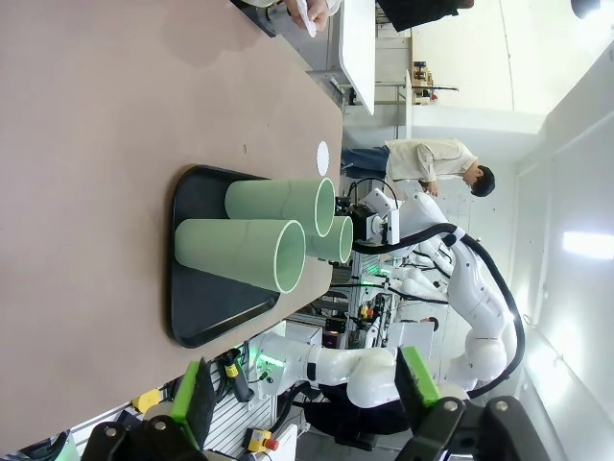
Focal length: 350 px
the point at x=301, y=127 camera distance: 79.8 cm
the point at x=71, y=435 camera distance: 39.0 cm
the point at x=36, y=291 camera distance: 25.6 cm
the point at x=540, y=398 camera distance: 268.3 cm
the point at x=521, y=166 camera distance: 424.4 cm
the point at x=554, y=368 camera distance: 256.6 cm
